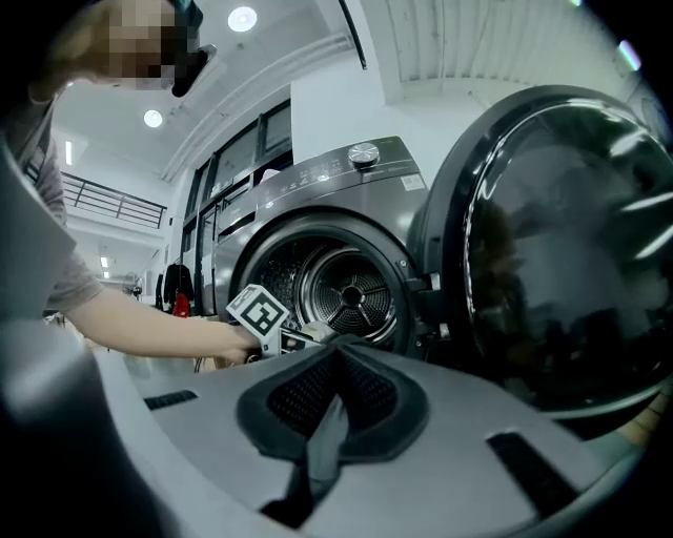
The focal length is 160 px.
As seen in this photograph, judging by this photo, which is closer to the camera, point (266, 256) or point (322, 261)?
point (266, 256)

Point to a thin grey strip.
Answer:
[327,442]

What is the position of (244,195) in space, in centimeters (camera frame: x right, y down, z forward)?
(-27.1, -20.9, 40.5)

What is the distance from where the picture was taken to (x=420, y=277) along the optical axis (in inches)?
8.89

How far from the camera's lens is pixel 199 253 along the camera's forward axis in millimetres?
2511

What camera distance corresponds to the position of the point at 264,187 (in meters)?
0.37

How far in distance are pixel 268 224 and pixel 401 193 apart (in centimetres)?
29.5

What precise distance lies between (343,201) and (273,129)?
360.2cm

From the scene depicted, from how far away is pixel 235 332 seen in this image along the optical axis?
0.732 feet

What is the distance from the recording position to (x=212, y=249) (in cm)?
229.7

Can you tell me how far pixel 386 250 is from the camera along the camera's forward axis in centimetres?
28.0

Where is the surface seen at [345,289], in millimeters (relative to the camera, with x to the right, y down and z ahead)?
(42, 111, 772)

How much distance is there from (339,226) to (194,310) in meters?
3.52

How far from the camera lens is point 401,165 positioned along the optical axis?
0.28 meters

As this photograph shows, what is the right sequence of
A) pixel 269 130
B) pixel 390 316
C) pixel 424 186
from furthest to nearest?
pixel 269 130, pixel 390 316, pixel 424 186

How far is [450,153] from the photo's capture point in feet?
0.53

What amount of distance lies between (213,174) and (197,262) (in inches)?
86.94

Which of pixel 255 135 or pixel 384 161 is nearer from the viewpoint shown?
pixel 384 161
